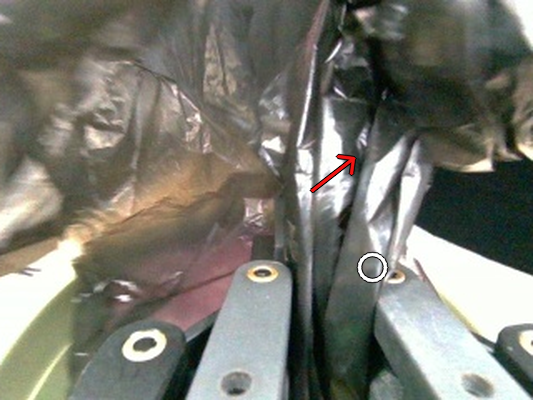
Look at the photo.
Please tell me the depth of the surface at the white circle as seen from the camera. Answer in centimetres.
The distance between the camera and the surface at the white circle comes out to 7.0cm.

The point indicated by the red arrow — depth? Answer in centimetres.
The point indicated by the red arrow has a depth from the camera of 7.3cm.

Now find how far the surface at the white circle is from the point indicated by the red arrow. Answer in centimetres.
The actual distance between the point indicated by the red arrow and the surface at the white circle is close to 2.2cm.

